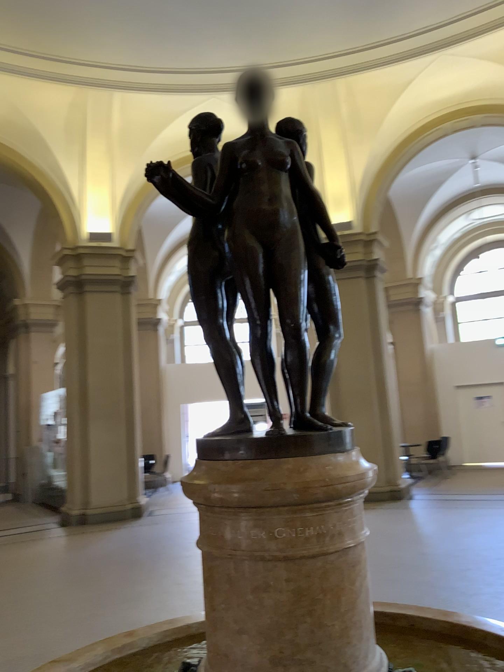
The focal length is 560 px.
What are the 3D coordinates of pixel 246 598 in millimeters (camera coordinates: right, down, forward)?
(-15, 627, 1332)

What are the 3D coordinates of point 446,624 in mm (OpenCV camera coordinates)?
(715, 1076, 2078)

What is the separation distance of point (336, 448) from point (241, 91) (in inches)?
37.6

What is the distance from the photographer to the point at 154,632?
7.21 ft

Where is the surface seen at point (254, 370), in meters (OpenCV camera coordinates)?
(0.00, 0.09, 1.48)

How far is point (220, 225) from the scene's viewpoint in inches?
62.2

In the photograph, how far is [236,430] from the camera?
4.91 ft

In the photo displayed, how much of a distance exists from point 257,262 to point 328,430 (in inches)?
18.2

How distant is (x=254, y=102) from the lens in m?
1.48

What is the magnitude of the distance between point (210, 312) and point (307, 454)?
1.63 feet

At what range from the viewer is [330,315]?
1708 mm

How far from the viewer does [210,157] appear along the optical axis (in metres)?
1.63

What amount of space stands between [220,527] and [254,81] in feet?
3.80

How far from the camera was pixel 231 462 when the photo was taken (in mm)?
1377

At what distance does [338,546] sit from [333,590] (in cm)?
10

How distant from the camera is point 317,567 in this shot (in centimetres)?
133

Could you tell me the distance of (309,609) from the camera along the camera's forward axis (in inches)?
51.5
